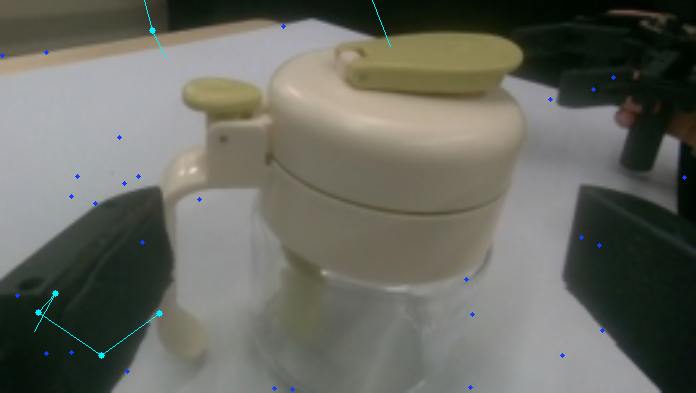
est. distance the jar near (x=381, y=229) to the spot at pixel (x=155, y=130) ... 260 millimeters
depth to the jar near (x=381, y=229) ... 117 millimeters
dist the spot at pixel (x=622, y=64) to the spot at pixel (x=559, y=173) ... 90 millimeters
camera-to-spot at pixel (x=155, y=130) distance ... 321 millimeters
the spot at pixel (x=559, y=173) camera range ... 364 millimeters
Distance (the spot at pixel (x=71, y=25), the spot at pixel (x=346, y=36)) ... 1168 millimeters
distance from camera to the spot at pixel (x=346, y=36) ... 607 millimeters
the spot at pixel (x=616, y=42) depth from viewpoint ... 324 millimeters
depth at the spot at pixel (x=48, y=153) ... 276 millimeters
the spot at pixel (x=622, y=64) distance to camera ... 325 millimeters
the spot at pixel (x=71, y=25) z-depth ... 1324 millimeters
